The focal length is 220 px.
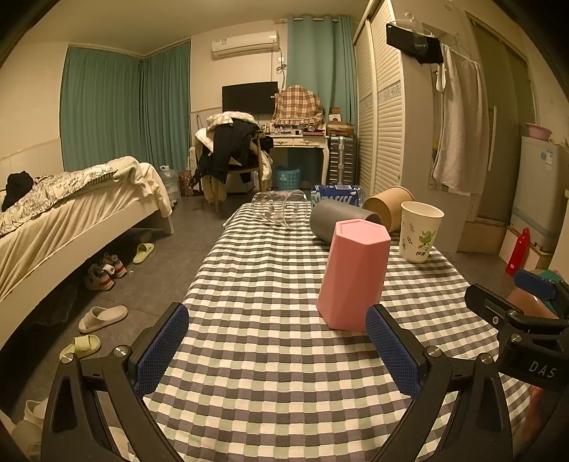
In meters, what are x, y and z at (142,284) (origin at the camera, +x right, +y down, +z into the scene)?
(-0.757, 0.233, 1.049)

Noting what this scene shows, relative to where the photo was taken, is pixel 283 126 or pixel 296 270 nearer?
pixel 296 270

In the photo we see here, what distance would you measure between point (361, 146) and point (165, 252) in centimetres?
225.1

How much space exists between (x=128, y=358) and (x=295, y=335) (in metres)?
0.163

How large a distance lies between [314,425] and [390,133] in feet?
5.844

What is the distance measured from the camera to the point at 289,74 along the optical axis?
215.5cm

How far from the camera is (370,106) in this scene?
1708 millimetres

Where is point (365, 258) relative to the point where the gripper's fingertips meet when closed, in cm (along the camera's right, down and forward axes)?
(7.0, -2.2, 3.3)

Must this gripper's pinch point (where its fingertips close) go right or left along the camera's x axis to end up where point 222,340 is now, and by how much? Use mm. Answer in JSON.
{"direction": "left", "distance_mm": 52}

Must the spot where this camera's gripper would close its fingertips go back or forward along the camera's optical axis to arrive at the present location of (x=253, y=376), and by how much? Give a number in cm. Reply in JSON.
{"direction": "forward", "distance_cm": 2.5}

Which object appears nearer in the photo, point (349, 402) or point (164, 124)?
point (349, 402)

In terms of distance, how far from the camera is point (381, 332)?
0.087 m

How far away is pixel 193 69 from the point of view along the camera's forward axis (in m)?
2.266

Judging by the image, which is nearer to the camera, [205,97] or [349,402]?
[349,402]

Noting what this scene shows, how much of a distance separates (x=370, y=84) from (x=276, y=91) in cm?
119.7

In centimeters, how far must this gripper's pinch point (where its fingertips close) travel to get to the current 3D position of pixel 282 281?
14.1

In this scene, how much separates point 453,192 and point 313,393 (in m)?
1.547

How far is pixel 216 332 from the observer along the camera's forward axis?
0.198 metres

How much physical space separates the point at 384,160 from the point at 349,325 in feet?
5.743

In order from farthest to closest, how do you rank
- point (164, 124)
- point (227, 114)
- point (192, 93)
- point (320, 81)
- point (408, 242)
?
point (164, 124)
point (192, 93)
point (320, 81)
point (227, 114)
point (408, 242)

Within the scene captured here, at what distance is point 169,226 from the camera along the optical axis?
1594mm

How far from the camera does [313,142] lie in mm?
2142

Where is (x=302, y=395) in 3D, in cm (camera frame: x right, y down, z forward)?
(2.0, 11.8, 13.9)

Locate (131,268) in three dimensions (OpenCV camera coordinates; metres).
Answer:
(-0.937, 0.165, 1.187)

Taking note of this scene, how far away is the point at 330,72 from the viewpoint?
2.022 meters

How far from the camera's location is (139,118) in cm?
259.7

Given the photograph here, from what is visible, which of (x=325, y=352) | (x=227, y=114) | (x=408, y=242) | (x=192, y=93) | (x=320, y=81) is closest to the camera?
(x=325, y=352)
